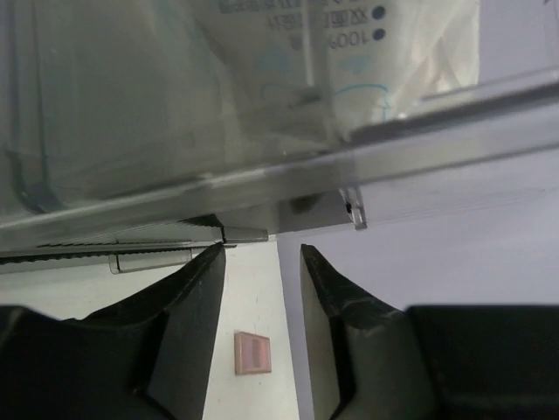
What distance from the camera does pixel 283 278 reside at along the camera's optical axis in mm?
734

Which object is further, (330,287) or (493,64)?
(493,64)

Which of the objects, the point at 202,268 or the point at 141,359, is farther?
the point at 202,268

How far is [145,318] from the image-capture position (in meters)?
0.071

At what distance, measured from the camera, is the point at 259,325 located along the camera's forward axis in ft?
1.623

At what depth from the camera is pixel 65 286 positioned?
0.610ft

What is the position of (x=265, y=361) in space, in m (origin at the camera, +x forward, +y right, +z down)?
(0.470, -0.011, 0.204)

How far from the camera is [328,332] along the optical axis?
0.069 m

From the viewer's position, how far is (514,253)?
2.104 ft

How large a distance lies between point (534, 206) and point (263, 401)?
0.609 m

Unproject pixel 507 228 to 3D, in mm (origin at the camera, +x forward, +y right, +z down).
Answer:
(653, 450, 30)

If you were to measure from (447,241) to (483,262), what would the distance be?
0.240ft

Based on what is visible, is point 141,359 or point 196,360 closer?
point 141,359

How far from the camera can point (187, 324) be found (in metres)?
0.091

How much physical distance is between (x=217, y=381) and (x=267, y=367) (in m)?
0.151

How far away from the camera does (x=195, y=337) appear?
9.9 centimetres

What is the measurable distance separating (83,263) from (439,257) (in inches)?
25.60
